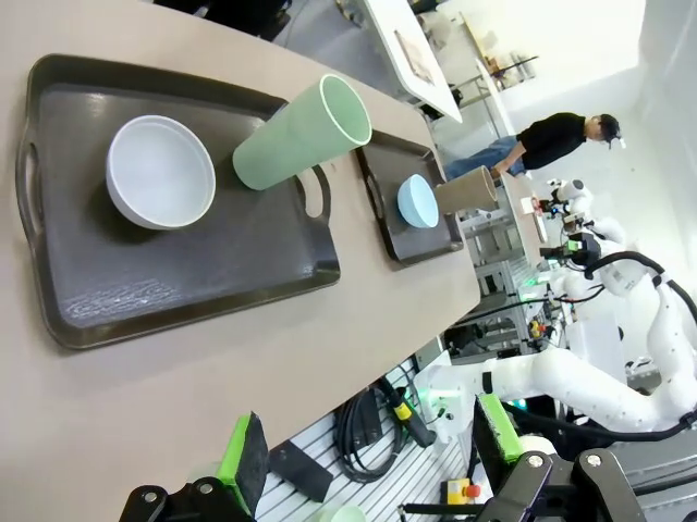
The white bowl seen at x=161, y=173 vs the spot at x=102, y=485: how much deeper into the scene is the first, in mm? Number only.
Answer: 119
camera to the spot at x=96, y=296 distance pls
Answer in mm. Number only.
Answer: 310
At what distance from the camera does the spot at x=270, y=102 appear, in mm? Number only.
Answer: 591
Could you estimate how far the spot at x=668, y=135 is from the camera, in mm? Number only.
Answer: 3132
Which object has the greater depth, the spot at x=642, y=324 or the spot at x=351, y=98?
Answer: spot at x=642, y=324
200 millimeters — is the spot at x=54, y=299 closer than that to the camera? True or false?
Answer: False.
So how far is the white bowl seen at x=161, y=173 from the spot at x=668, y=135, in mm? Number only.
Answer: 4913
